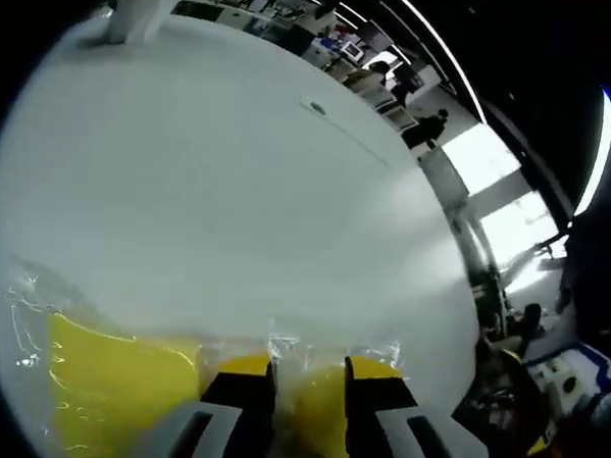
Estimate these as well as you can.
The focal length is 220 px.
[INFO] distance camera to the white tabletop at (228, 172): 0.174 m
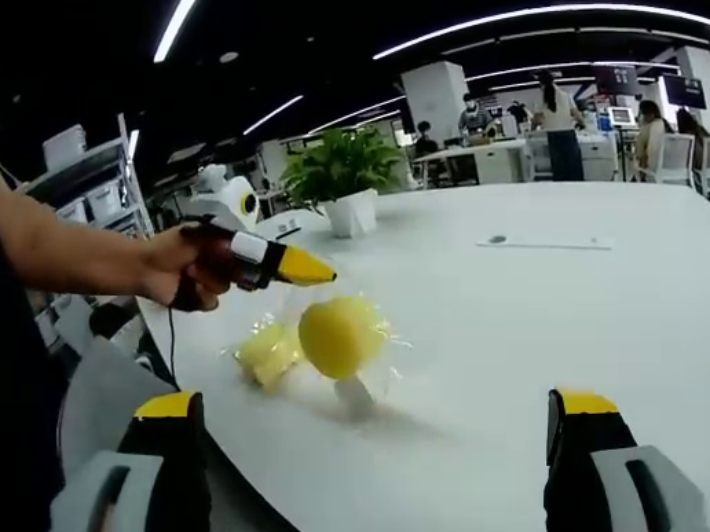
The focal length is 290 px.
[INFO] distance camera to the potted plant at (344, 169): 0.761 m
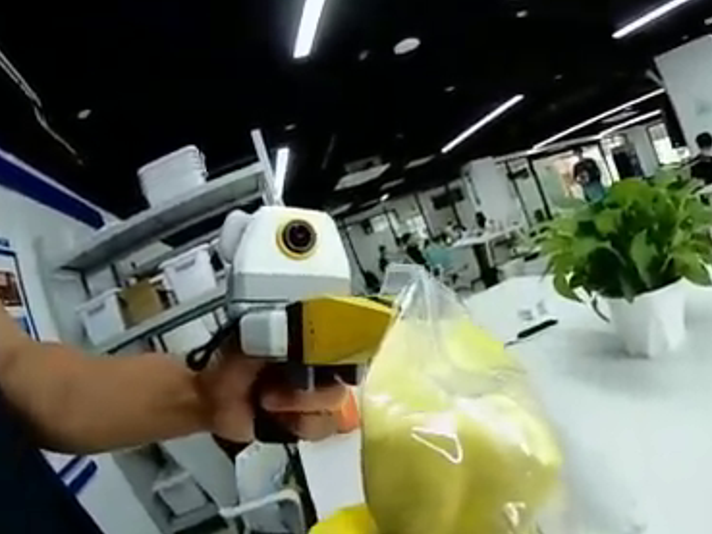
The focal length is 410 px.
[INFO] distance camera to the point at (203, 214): 2.452 m
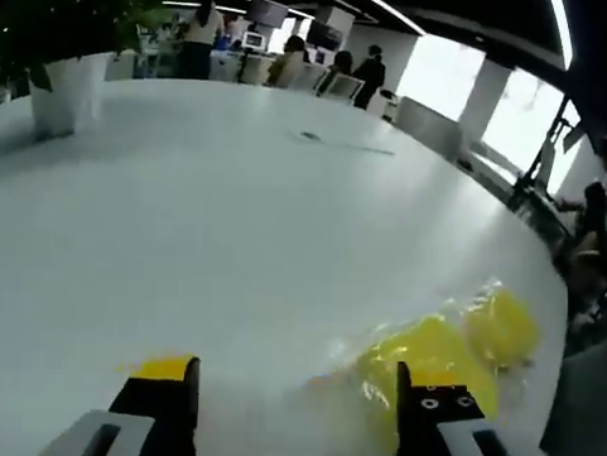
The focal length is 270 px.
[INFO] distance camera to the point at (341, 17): 4.719 m
